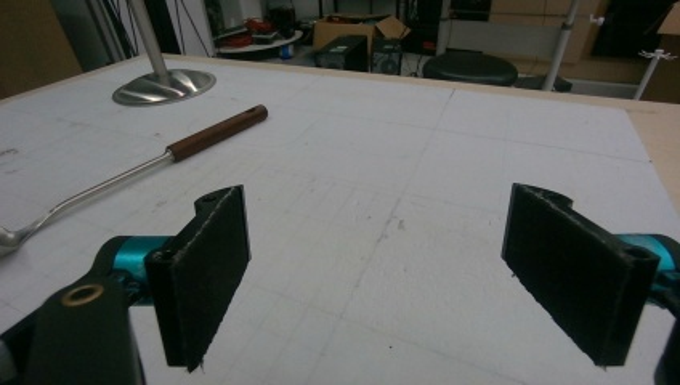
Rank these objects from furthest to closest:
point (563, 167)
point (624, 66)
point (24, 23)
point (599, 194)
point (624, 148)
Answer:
point (624, 66) > point (24, 23) > point (624, 148) > point (563, 167) > point (599, 194)

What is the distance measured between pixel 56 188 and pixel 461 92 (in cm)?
46.2

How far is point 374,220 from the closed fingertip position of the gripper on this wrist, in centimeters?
15.1

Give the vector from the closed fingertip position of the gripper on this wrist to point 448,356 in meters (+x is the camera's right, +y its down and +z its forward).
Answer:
(0.046, 0.077, 0.063)

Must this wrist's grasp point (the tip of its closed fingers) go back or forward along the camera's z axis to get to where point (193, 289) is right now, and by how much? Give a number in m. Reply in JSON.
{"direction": "back", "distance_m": 0.043}

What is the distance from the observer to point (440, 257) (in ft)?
0.753

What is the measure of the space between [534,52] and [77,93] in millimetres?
1940

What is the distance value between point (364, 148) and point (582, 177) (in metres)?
0.194

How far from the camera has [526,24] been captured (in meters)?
1.714

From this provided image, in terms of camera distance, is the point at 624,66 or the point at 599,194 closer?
the point at 599,194

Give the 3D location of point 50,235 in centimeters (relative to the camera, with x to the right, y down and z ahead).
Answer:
(-22.1, 3.3, 26.4)

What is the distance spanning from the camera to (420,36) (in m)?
2.805

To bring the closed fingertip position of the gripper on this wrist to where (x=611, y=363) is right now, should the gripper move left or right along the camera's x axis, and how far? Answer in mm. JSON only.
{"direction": "right", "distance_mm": 45}

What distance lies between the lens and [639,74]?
6.819ft

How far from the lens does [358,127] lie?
0.389m

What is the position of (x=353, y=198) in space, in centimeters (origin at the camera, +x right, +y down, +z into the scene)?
(1.1, 0.5, 28.4)

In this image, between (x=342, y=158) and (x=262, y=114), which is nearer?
(x=342, y=158)

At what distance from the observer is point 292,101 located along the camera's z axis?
0.459 metres

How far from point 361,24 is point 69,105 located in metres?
2.419

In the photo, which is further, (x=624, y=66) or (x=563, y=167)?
(x=624, y=66)

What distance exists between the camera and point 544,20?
74.07 inches

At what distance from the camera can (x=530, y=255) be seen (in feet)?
0.300

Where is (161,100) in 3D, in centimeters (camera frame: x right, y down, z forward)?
(-24.7, -12.6, 47.9)

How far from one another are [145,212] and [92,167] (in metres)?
0.115

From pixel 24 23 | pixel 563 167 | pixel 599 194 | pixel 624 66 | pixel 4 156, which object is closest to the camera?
pixel 599 194

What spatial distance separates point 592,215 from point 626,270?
0.777 feet

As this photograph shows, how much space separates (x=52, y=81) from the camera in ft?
5.622
